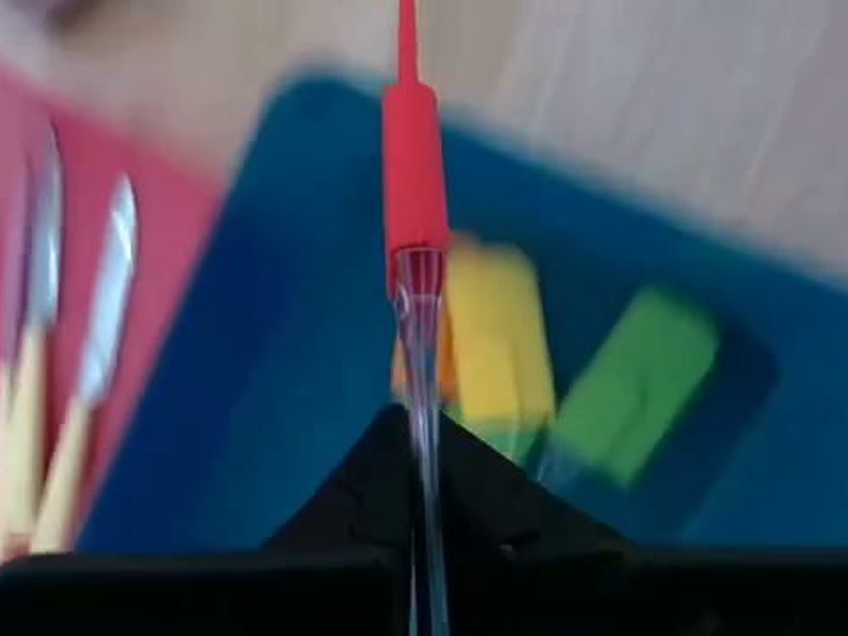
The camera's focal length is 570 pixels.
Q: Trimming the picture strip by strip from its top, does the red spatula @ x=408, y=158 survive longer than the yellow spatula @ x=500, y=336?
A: no
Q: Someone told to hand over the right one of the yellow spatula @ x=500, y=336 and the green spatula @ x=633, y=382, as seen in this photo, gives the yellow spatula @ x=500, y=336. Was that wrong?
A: yes
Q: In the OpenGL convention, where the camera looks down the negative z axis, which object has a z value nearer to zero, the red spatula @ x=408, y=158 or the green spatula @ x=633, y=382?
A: the red spatula
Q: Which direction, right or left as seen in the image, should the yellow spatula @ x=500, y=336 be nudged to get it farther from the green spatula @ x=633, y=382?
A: left
